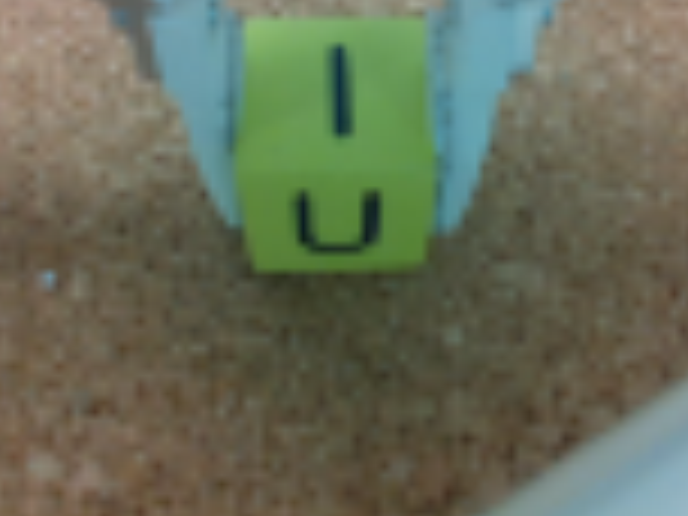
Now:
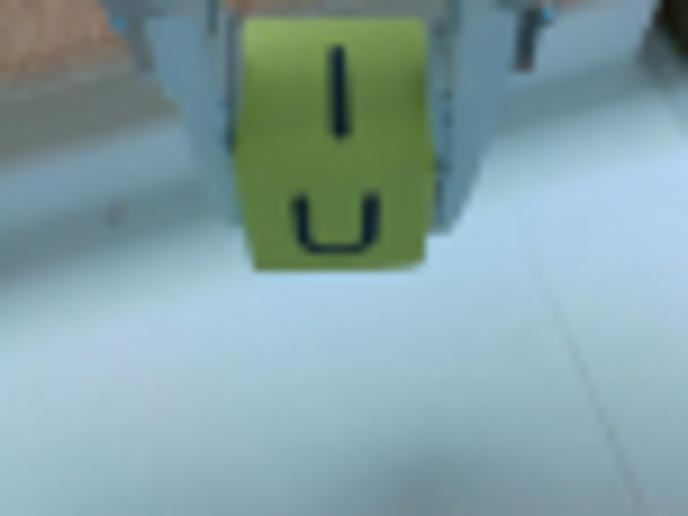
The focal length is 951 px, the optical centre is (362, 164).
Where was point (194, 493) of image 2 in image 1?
out of view
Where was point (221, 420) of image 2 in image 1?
out of view
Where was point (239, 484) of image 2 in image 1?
out of view
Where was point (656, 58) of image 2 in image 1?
out of view
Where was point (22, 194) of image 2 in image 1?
out of view
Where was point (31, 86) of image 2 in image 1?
out of view
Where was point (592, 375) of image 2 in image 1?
out of view
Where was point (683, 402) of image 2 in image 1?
out of view
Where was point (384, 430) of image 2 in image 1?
out of view
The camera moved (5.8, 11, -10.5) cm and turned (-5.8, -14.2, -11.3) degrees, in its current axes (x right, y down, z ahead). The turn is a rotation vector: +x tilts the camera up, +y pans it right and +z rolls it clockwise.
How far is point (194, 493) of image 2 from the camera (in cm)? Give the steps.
Match in image 1: out of view, so can't triangulate
Depth ≈ 29.5 cm
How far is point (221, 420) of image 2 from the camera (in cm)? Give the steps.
Match in image 1: out of view, so can't triangulate
Depth ≈ 30.6 cm
